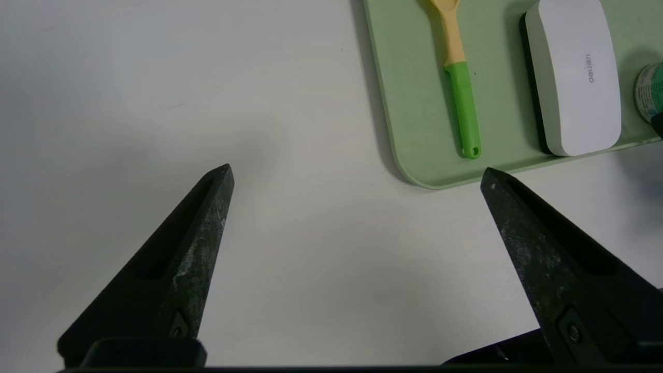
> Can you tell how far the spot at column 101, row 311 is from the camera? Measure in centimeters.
About 6.7cm.
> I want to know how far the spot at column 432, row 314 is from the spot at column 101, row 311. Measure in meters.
roughly 0.251m
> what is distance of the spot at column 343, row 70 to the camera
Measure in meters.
It's roughly 0.253m from the lens.
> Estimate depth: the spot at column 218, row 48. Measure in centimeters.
I'd say 23.5cm.
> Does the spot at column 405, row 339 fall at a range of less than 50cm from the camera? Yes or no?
yes
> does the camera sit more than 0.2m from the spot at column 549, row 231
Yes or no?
no
